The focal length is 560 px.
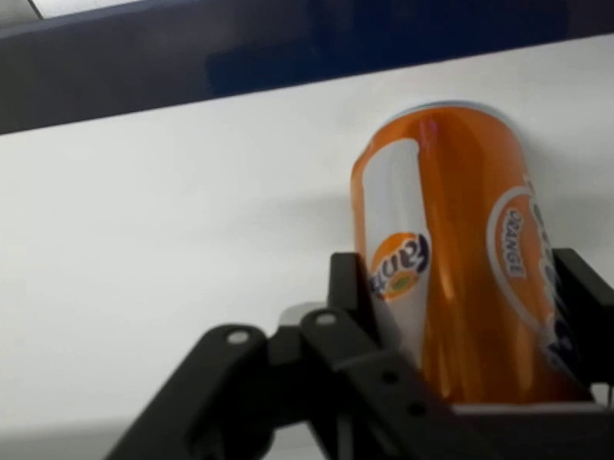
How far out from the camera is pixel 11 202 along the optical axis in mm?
208

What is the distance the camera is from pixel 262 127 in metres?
0.179

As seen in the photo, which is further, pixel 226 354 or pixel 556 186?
pixel 556 186

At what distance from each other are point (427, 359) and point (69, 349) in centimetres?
21.1

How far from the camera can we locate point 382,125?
0.174 metres

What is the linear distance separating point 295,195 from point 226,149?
29 millimetres

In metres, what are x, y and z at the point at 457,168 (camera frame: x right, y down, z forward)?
(0.041, -0.017, 0.151)

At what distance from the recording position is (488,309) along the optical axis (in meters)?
0.130

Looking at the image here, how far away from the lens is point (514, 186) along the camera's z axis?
0.496ft

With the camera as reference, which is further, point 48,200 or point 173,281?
point 173,281

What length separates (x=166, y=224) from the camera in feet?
0.699

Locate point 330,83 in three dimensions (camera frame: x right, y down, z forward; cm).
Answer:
(0.7, -4.4, 16.6)

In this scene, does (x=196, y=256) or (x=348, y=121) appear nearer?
(x=348, y=121)

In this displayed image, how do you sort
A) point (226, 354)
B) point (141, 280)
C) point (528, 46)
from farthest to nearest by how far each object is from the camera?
point (141, 280)
point (528, 46)
point (226, 354)

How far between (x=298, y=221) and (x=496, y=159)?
0.079 m

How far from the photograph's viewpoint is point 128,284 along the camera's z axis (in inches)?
9.45

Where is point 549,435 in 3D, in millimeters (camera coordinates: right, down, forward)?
(38, 33, 86)

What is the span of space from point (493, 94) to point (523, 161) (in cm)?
2.2

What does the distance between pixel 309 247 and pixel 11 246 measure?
11.5 cm

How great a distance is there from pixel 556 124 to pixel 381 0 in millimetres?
74

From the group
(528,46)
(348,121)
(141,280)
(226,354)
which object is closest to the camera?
(226,354)

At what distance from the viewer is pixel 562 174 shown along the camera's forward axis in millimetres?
188

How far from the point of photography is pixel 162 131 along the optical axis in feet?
0.596
